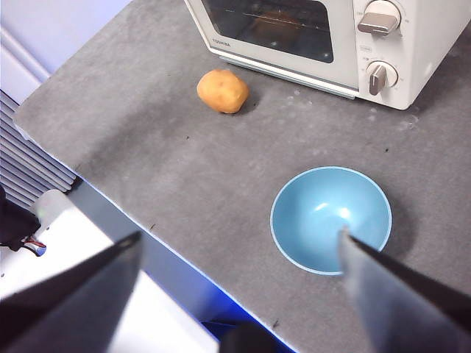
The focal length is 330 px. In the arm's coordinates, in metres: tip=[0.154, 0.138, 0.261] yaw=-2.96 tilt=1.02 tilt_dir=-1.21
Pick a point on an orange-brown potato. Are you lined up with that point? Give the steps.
Orange-brown potato: at (222, 90)
Spot straight below the gripper: (308, 345)
Error right in the image ≈ -0.081 m
Error up in the image ≈ 0.337 m
Image right, in the arm's axes = (cos(yaw), sin(yaw)) = (cos(-2.96), sin(-2.96)) = (-0.984, -0.181)
Image up, in the arm's axes = (-sin(yaw), cos(yaw)) = (0.181, -0.984)
Move = error right × image right + error up × image up = -0.081 × (-0.984, -0.181) + 0.337 × (0.181, -0.984) = (0.141, -0.317) m
Target = tip + move = (0.154, 0.138) + (0.141, -0.317) = (0.295, -0.179) m
Length of the move = √(0.141² + (-0.317)²) = 0.347 m
Lined up (within 0.02 m)? 0.347 ≥ 0.02, so no
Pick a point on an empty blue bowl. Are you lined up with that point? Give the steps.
Empty blue bowl: at (331, 218)
Spot straight below the gripper: (308, 345)
Error right in the image ≈ 0.044 m
Error up in the image ≈ 0.134 m
Image right, in the arm's axes = (cos(yaw), sin(yaw)) = (cos(-2.96), sin(-2.96)) = (-0.984, -0.181)
Image up, in the arm's axes = (-sin(yaw), cos(yaw)) = (0.181, -0.984)
Move = error right × image right + error up × image up = 0.044 × (-0.984, -0.181) + 0.134 × (0.181, -0.984) = (-0.019, -0.140) m
Target = tip + move = (0.154, 0.138) + (-0.019, -0.140) = (0.135, -0.002) m
Length of the move = √((-0.019)² + (-0.140)²) = 0.141 m
Lined up (within 0.02 m)? 0.141 ≥ 0.02, so no
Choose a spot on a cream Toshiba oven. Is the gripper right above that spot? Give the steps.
Cream Toshiba oven: at (309, 33)
Spot straight below the gripper: (308, 345)
Error right in the image ≈ 0.052 m
Error up in the image ≈ 0.325 m
Image right, in the arm's axes = (cos(yaw), sin(yaw)) = (cos(-2.96), sin(-2.96)) = (-0.984, -0.181)
Image up, in the arm's axes = (-sin(yaw), cos(yaw)) = (0.181, -0.984)
Move = error right × image right + error up × image up = 0.052 × (-0.984, -0.181) + 0.325 × (0.181, -0.984) = (0.008, -0.329) m
Target = tip + move = (0.154, 0.138) + (0.008, -0.329) = (0.162, -0.191) m
Length of the move = √(0.008² + (-0.329)²) = 0.329 m
Lined up (within 0.02 m)? 0.329 ≥ 0.02, so no
